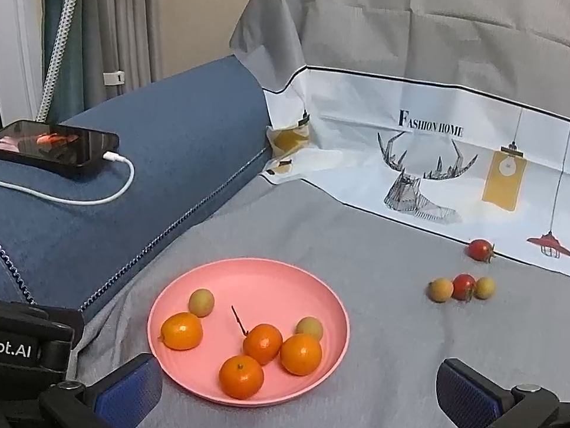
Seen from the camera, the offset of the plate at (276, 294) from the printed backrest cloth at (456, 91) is 29.1 cm left, 32.0 cm down and 19.1 cm back.
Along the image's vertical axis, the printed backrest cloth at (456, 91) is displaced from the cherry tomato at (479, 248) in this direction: up.
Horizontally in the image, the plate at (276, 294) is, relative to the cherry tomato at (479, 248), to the left.
